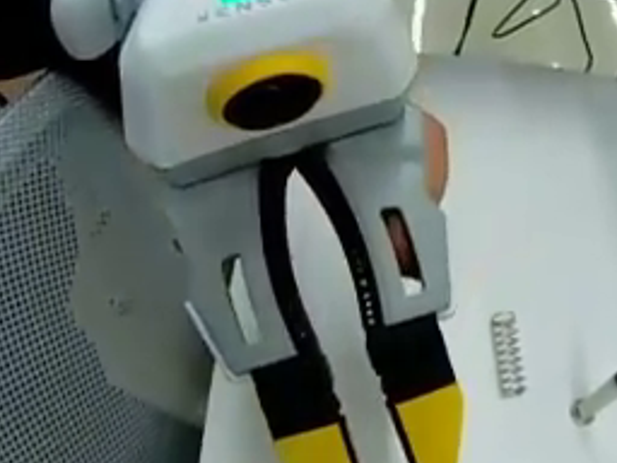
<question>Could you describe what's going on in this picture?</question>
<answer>A white and grey gripper with two black and yellow fingers reaches over a smooth white surface. A small metal coil lies to the right, with part of a metal rod at the right edge. On the left there is a grey surface with a mesh-like pattern, and some dark thin lines show at the top right.</answer>
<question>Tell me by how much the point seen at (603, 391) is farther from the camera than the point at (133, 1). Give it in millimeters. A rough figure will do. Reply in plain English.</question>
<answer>Close to 119 millimetres.</answer>
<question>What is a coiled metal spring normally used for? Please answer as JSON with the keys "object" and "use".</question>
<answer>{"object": "spring", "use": "storing energy and pushing or pulling parts back into place"}</answer>
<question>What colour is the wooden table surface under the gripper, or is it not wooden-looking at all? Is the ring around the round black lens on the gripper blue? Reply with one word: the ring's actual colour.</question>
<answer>Yellow</answer>
